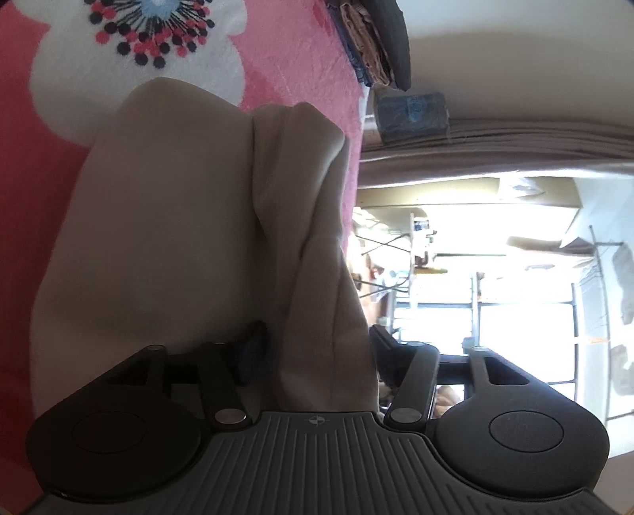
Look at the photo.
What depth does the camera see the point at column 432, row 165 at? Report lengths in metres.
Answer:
1.50
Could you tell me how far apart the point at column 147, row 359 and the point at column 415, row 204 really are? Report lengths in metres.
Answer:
1.94
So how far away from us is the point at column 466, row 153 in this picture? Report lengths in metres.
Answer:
1.40
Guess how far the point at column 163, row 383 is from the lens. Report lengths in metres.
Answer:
0.07
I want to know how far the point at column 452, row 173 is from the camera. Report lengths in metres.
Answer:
1.46
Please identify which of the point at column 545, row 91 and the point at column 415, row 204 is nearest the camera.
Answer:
point at column 545, row 91
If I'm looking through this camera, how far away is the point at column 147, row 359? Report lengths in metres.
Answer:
0.08
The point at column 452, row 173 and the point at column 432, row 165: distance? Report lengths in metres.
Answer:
0.12
